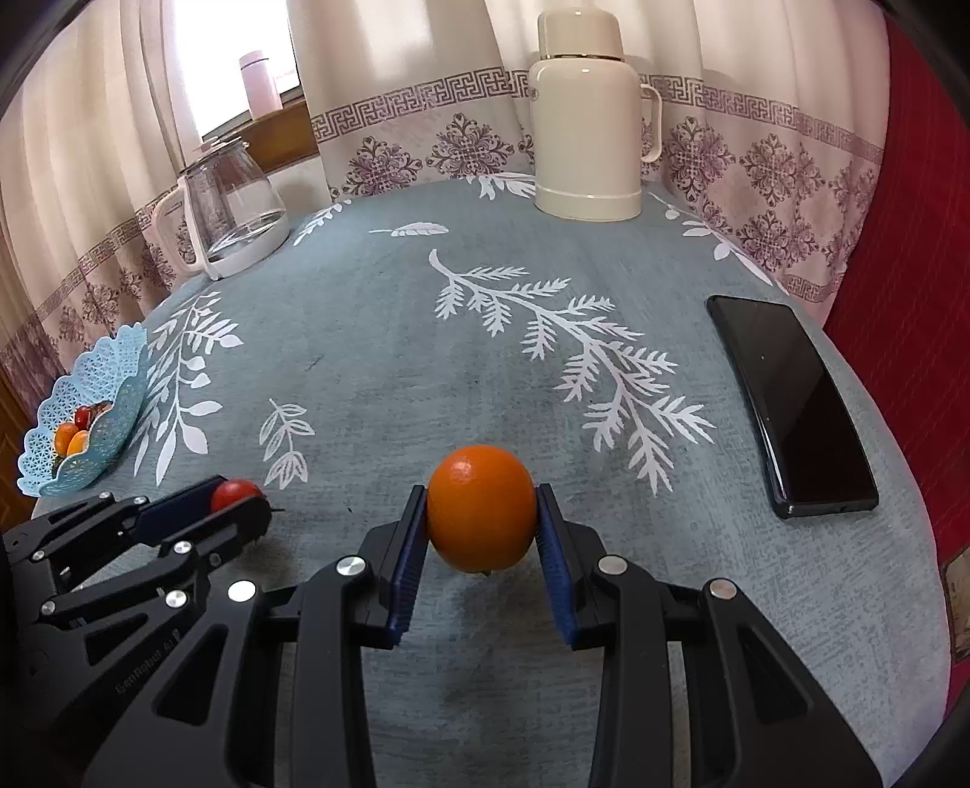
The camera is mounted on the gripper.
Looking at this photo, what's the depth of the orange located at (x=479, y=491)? The orange located at (x=479, y=491) sits about 10.2cm away.
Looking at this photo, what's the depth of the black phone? The black phone sits about 15.5cm away.
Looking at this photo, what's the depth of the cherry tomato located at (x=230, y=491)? The cherry tomato located at (x=230, y=491) sits about 13.2cm away.
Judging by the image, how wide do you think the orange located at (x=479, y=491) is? That'd be about 3.2cm.
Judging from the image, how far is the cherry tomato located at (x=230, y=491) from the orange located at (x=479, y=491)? About 11.3cm.
